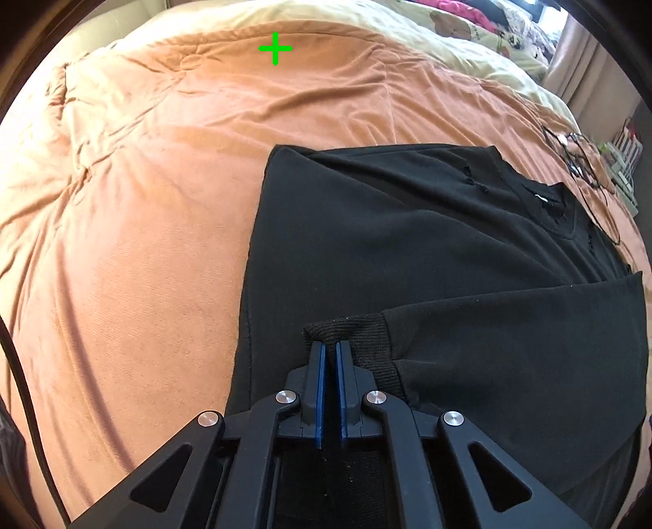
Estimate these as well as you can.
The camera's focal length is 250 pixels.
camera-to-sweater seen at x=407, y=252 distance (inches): 6.2
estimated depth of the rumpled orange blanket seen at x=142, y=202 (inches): 7.0
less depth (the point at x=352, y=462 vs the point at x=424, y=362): point at x=352, y=462
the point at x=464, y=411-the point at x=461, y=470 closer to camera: point at x=461, y=470
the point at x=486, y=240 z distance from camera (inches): 6.5
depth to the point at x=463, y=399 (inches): 4.5
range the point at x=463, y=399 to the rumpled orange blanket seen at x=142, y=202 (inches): 11.6
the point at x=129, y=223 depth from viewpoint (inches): 6.6
